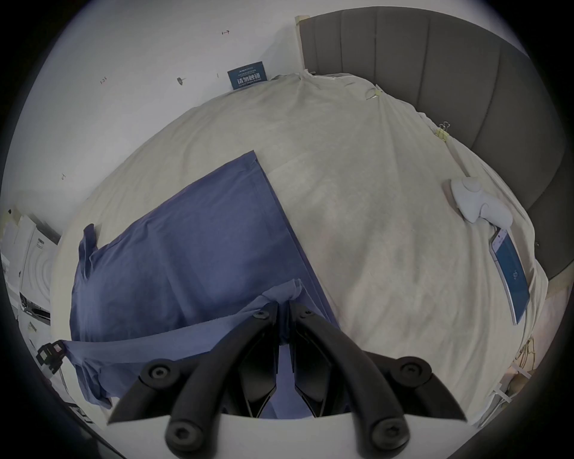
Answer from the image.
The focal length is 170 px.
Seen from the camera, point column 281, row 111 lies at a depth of 32.1 cm.
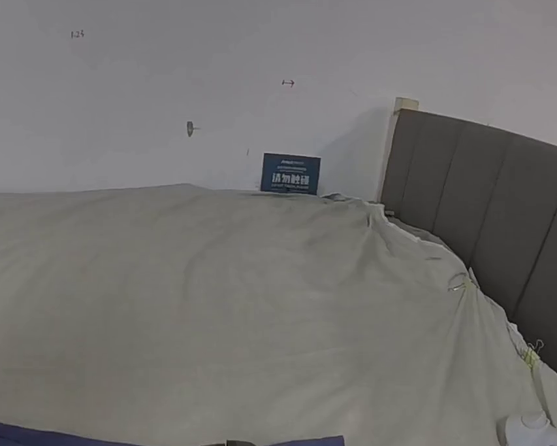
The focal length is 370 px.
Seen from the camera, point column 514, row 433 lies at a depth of 30.5 cm.
